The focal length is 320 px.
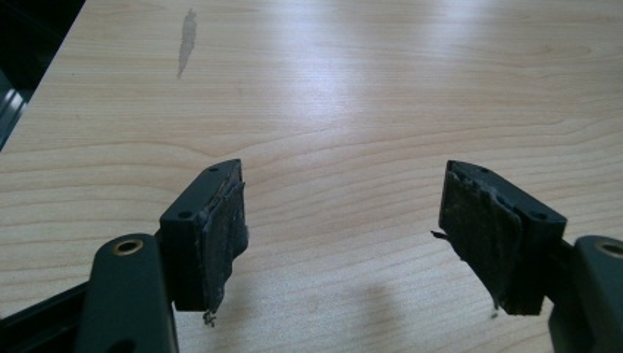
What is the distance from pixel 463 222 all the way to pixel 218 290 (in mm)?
68

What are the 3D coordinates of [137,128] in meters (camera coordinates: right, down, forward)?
(-0.087, -0.024, 0.158)

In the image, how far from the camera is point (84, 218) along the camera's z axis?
124 mm

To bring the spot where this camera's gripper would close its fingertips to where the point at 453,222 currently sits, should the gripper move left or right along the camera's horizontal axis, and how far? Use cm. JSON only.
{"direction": "right", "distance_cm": 3.3}

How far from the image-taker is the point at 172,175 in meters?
0.14

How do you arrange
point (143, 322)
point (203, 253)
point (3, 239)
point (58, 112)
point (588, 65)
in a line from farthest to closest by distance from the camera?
point (588, 65)
point (58, 112)
point (3, 239)
point (203, 253)
point (143, 322)

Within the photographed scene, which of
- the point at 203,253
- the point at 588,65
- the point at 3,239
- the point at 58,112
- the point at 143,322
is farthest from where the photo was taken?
the point at 588,65

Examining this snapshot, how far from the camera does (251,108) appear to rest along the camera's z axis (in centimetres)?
17.8

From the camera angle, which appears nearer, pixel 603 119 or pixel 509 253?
pixel 509 253

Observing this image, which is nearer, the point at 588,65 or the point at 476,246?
the point at 476,246

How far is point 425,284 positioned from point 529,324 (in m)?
0.04

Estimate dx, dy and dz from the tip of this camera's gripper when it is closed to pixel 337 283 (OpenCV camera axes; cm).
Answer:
(0.0, 3.3, 0.6)

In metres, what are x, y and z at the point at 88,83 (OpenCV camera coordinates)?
(-0.123, -0.052, 0.174)

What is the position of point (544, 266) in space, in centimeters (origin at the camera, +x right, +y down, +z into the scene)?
(5.0, 2.0, 6.8)

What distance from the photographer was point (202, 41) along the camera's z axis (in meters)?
0.22

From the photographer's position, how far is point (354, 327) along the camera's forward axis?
11.1 cm

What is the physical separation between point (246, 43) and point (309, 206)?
0.14m

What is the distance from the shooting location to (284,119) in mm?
175

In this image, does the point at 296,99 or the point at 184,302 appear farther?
the point at 296,99

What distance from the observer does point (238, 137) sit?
6.39 inches

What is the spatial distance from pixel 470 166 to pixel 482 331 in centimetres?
6.5

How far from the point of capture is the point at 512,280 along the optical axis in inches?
2.80

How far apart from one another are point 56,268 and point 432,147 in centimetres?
17.5

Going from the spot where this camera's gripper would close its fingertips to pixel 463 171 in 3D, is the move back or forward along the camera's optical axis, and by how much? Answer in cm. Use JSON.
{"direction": "back", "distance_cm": 2.3}

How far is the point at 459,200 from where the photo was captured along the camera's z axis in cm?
9.2

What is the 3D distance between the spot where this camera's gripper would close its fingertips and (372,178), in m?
0.05

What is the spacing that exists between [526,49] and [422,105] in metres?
0.15
